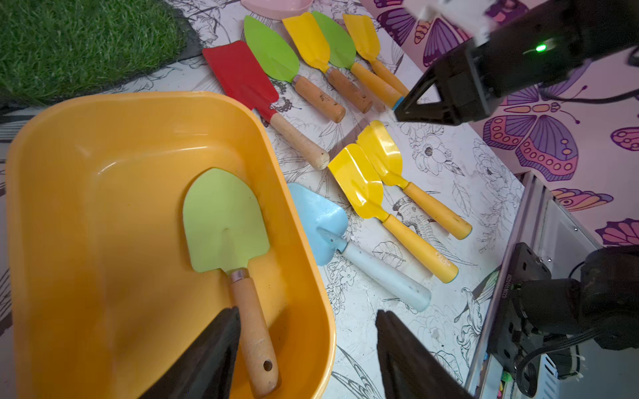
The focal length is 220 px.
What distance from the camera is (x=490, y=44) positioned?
0.197m

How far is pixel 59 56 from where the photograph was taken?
20.0 cm

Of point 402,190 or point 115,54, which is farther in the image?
point 402,190

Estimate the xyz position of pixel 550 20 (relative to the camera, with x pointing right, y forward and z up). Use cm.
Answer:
(18.2, 16.8, 12.3)

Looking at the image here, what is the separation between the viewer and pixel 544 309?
28.4cm

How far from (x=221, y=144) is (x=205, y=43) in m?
0.153

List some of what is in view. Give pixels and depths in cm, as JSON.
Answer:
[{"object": "grass mat", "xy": [68, 45], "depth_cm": 20.7}, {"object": "bench", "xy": [460, 162], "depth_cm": 40.8}, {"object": "storage box", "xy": [138, 99], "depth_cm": 17.6}, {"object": "blue shovel", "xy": [318, 220], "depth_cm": 26.0}]

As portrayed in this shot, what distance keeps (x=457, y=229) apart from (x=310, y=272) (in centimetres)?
23.9

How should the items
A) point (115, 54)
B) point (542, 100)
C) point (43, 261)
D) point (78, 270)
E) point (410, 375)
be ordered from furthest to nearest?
point (542, 100) → point (115, 54) → point (78, 270) → point (43, 261) → point (410, 375)

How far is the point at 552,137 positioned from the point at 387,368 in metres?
0.582

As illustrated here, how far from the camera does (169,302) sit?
18.3 centimetres

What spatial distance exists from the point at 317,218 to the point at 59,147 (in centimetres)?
22.1

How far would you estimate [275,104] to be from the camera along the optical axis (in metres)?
0.301

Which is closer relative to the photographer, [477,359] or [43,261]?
[43,261]

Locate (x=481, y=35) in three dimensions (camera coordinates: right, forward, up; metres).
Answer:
(0.156, 0.202, 0.135)

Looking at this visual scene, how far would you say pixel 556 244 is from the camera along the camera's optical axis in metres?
0.411

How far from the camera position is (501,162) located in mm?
457

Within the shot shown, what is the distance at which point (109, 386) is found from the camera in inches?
5.95
